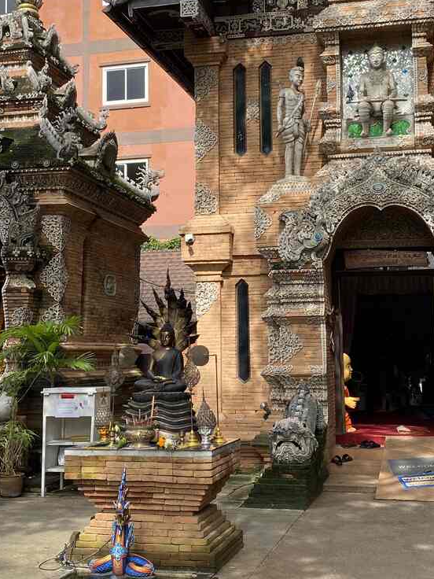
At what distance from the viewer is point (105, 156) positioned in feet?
48.9

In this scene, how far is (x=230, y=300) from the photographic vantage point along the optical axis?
41.1 ft

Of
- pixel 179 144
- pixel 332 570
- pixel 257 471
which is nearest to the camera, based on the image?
pixel 332 570

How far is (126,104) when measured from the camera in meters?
25.2

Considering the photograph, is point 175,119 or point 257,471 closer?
point 257,471

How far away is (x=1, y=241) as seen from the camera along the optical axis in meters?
13.1

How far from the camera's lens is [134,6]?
40.1 ft

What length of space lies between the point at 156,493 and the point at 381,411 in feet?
40.1

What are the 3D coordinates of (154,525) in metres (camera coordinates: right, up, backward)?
(-0.52, -1.96, -7.01)

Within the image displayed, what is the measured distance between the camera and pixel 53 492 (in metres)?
10.8

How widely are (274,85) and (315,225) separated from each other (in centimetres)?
270

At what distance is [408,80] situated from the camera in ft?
39.9

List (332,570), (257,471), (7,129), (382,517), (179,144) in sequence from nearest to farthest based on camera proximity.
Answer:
(332,570) → (382,517) → (257,471) → (7,129) → (179,144)

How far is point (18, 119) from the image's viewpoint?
1484 centimetres

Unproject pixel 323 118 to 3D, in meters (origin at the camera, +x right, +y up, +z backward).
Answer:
(1.61, 2.59, -12.28)

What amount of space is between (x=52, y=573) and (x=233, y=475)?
5084mm

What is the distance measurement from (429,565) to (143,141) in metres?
19.6

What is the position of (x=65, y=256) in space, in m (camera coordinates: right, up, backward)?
(-2.46, 0.54, -13.36)

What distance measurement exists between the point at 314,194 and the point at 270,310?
1.75 m

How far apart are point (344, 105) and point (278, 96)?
1037mm

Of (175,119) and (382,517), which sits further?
(175,119)

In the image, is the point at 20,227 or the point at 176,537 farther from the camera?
the point at 20,227

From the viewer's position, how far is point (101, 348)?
14111 mm
